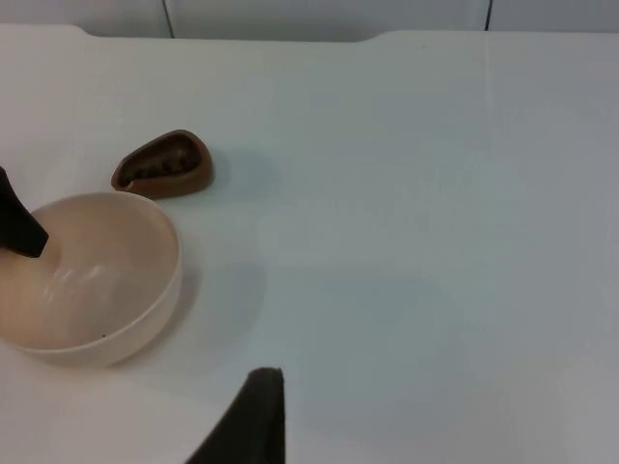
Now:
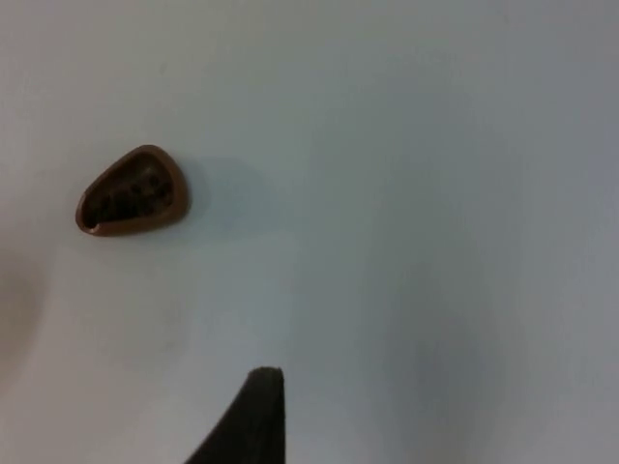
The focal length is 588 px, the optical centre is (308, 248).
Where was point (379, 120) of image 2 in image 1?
[379, 126]
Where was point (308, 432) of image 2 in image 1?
[311, 346]
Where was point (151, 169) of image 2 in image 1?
[182, 152]
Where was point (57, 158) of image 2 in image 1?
[100, 150]
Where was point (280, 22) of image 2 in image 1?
[298, 69]
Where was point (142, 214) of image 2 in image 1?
[170, 180]
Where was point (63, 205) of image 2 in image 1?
[100, 181]
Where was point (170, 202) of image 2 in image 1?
[196, 170]
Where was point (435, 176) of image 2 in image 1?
[428, 162]
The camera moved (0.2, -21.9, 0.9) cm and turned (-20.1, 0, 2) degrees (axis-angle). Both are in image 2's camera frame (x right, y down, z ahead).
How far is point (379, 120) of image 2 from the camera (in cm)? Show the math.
Match in image 1: (379, 126)
Lens distortion: small
Without the rotation = (379, 126) rotated by (20.1, 0, -2) degrees = (381, -120)
Shift in y = -120 - 120 = -240 px
Pixels from centre = -120 - 248 = -368 px
Depth = (focal length × move down - pixels from centre × move ahead) / shift = (588 × (-21.9) - (-368) × 0.9) / (-240) = (-12877.2 - (-331.2)) / (-240) = -12546 / (-240) = 52.3 cm
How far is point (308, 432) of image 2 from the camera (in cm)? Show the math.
Match in image 1: (311, 346)
Lens distortion: small
Without the rotation = (311, 346) rotated by (20.1, 0, -2) degrees = (311, 137)
Shift in y = 137 - 432 = -295 px
Pixels from centre = 137 - 248 = -111 px
Depth = (focal length × move down - pixels from centre × move ahead) / shift = (588 × (-21.9) - (-111) × 0.9) / (-295) = (-12877.2 - (-99.9)) / (-295) = -12777.3 / (-295) = 43.3 cm
